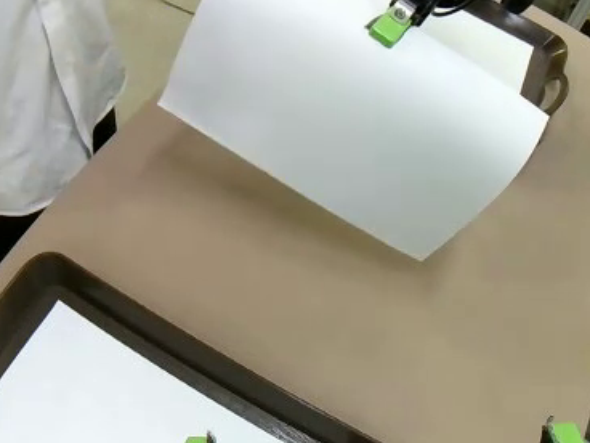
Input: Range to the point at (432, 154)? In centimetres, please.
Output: 46.4 centimeters
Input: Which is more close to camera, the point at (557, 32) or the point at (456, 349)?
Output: the point at (456, 349)
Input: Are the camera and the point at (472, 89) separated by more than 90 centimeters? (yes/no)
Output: no
